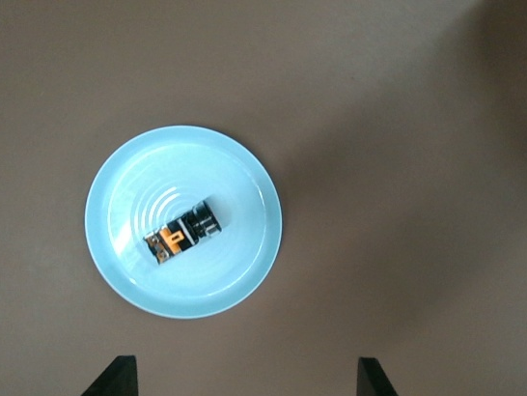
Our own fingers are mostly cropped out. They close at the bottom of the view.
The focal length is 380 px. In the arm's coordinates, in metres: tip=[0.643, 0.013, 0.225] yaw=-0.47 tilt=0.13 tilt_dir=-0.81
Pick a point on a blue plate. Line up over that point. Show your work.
Blue plate: at (240, 281)
Going straight down, the gripper lands at: (235, 269)
Offset right in the picture ≈ 0.005 m
Offset up in the picture ≈ -0.012 m
Picture right, in the arm's axes = (cos(yaw), sin(yaw)) = (cos(-0.47), sin(-0.47)) = (0.892, -0.453)
Picture up, in the arm's axes = (-sin(yaw), cos(yaw)) = (0.453, 0.892)
Move = offset right × picture right + offset up × picture up = 0.005 × (0.892, -0.453) + (-0.012) × (0.453, 0.892) = (-0.001, -0.013) m
Target = tip + move = (0.643, 0.013) + (-0.001, -0.013) = (0.642, 0.000) m
Length of the move = √((-0.001)² + (-0.013)²) = 0.013 m
Lined up already (within 0.02 m)? 0.013 < 0.02, so yes
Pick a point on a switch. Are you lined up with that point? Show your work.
Switch: at (182, 234)
Going straight down, the gripper lands at: (235, 269)
Offset right in the picture ≈ -0.047 m
Offset up in the picture ≈ 0.041 m
Picture right, in the arm's axes = (cos(yaw), sin(yaw)) = (cos(-0.47), sin(-0.47)) = (0.892, -0.453)
Picture up, in the arm's axes = (-sin(yaw), cos(yaw)) = (0.453, 0.892)
Move = offset right × picture right + offset up × picture up = -0.047 × (0.892, -0.453) + 0.041 × (0.453, 0.892) = (-0.023, 0.058) m
Target = tip + move = (0.643, 0.013) + (-0.023, 0.058) = (0.620, 0.071) m
Length of the move = √((-0.023)² + 0.058²) = 0.062 m
Lined up (within 0.02 m)? 0.062 ≥ 0.02, so no
